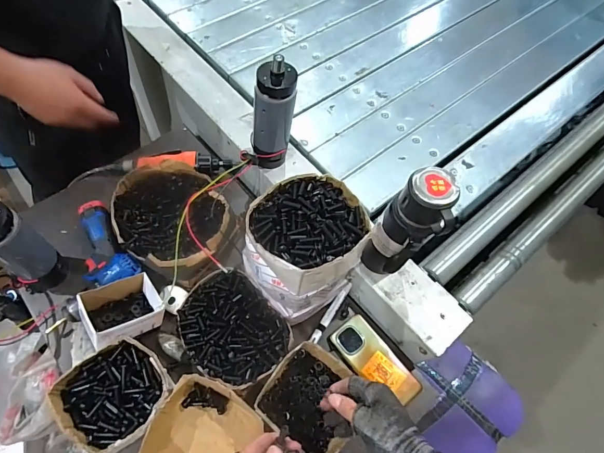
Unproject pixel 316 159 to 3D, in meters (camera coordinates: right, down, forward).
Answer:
(0.029, -0.149, 0.791)

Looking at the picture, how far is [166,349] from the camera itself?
602mm

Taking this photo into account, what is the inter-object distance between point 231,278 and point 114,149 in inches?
23.92

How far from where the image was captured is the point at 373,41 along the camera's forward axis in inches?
38.36

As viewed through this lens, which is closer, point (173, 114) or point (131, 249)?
point (131, 249)

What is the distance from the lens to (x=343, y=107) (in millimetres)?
865

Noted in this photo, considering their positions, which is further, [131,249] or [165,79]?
[165,79]

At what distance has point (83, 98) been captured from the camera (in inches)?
21.74

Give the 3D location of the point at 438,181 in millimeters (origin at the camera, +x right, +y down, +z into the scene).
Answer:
(174, -58, 480)

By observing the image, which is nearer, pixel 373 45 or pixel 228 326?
pixel 228 326

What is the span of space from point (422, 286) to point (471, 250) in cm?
13.8

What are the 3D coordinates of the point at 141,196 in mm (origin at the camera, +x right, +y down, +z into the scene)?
(-328, -61, 696)

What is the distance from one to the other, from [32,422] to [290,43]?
108.5cm

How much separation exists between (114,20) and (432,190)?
831 millimetres

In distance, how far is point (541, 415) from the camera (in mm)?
1374

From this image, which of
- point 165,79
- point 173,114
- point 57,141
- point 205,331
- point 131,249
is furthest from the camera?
point 173,114

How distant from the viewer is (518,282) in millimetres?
1489

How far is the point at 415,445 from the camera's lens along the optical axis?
1.341 feet

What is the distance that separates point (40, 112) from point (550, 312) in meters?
1.757

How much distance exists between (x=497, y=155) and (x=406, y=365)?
0.519m

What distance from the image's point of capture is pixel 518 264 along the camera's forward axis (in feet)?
2.347

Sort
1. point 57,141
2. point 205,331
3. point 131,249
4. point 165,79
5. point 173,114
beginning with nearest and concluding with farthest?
point 205,331
point 131,249
point 57,141
point 165,79
point 173,114

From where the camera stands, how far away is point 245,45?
924mm
